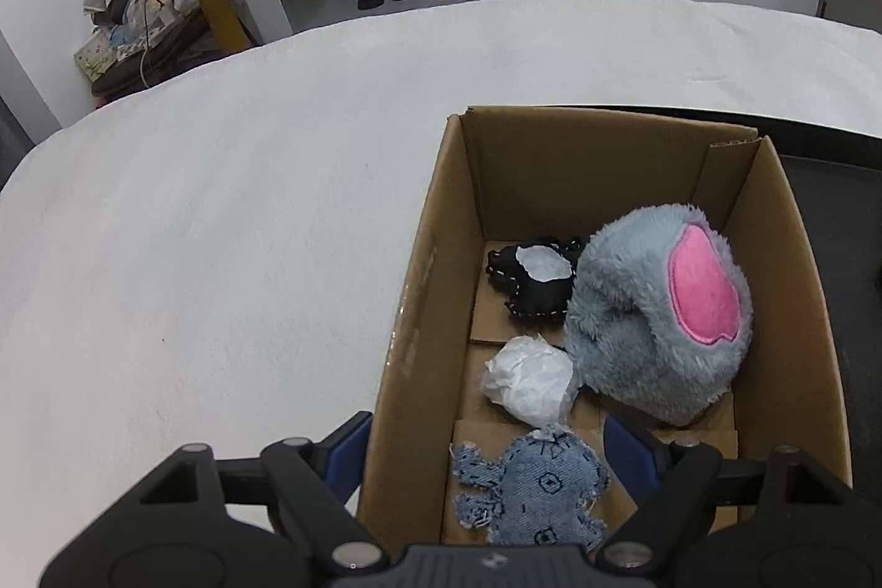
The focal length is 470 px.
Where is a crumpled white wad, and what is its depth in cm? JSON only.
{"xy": [529, 371], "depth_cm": 18.3}
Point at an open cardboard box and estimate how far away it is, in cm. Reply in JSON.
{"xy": [430, 293], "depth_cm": 15.8}
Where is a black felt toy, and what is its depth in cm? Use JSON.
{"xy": [535, 280], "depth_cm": 21.2}
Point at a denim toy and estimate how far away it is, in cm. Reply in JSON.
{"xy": [529, 492], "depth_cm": 16.3}
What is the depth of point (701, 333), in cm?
14.6
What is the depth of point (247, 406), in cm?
23.4
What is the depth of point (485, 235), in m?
0.247
